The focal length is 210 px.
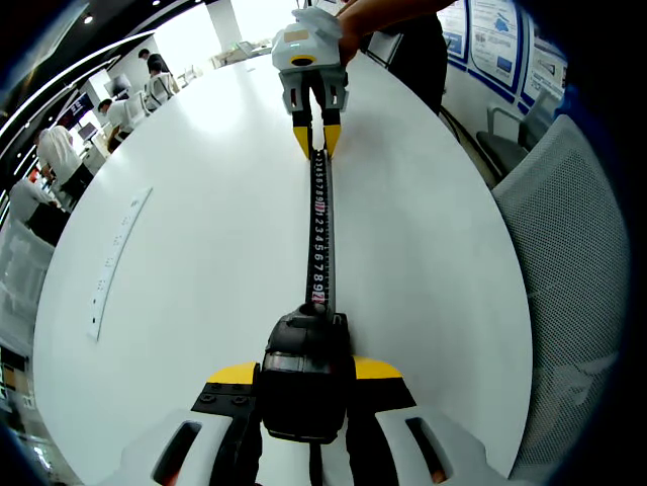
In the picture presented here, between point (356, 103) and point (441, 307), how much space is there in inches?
15.69

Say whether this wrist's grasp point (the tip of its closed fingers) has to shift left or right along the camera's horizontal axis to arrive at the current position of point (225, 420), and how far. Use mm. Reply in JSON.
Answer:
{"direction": "left", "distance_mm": 32}

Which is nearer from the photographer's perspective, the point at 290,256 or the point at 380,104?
the point at 290,256

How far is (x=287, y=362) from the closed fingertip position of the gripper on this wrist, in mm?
36

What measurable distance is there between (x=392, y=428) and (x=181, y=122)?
803 millimetres

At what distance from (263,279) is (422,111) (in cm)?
42.3

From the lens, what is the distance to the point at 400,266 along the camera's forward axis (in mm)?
182

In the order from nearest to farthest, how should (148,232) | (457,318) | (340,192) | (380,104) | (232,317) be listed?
(457,318) < (232,317) < (340,192) < (148,232) < (380,104)

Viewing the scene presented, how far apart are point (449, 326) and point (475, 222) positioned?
0.126 m

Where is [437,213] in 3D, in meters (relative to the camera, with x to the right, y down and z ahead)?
(0.138, -0.047, 0.201)

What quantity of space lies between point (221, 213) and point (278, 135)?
0.173 m

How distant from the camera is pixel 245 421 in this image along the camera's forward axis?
54 millimetres

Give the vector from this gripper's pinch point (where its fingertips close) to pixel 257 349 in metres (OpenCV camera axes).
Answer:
(-0.049, 0.021, 0.052)

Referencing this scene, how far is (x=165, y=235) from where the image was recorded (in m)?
0.251

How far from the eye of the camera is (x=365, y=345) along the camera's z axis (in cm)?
15.7

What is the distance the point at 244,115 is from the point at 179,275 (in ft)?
1.261

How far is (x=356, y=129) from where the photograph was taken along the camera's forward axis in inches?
11.56

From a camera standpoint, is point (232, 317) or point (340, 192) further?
point (340, 192)

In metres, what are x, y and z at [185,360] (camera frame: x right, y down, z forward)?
(-0.125, 0.104, 0.169)

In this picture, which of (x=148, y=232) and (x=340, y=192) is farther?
(x=148, y=232)

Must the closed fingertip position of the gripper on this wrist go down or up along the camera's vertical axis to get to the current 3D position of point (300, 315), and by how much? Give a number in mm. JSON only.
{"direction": "up", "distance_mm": 28}

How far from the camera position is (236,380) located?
0.267ft

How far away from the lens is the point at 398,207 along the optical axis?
212 millimetres

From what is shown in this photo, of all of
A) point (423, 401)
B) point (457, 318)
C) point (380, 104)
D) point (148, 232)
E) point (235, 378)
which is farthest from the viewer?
point (380, 104)

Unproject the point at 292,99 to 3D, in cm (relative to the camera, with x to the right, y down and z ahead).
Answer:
(-2.4, -20.8, 23.0)

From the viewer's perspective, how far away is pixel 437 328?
152mm

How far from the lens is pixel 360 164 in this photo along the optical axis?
250 millimetres
